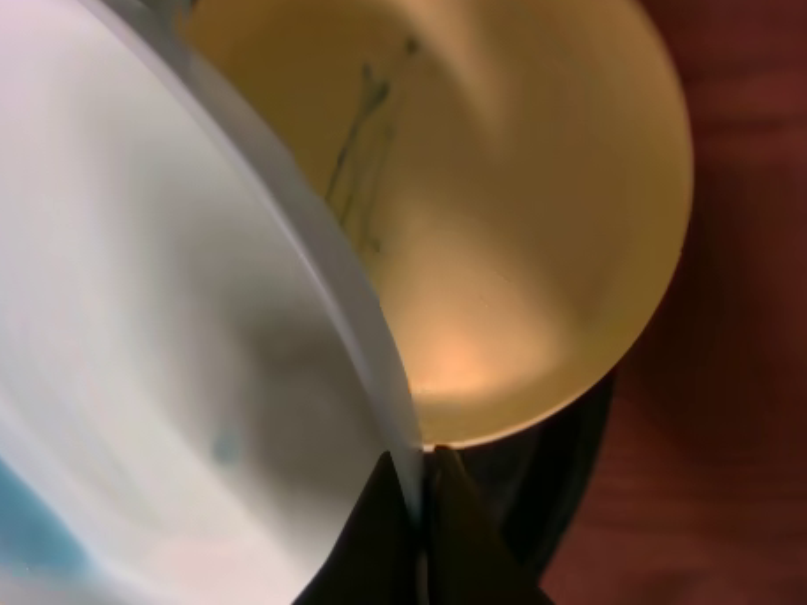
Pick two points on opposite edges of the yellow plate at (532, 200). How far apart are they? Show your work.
Actual span ~ 12.4 cm
Opposite edges: (339, 222), (659, 35)
Span in pixels = sqrt((659 - 339)**2 + (222 - 35)**2) = 371 px
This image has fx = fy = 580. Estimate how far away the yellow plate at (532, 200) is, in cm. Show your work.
Depth = focal length * actual span / span in pixels = 580 * 12.4 / 371 = 19.4 cm
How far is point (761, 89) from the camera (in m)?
0.254
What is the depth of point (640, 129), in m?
0.194
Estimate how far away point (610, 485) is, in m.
0.236
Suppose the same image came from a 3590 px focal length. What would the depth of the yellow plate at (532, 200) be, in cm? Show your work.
Depth = focal length * actual span / span in pixels = 3590 * 12.4 / 371 = 120.0 cm
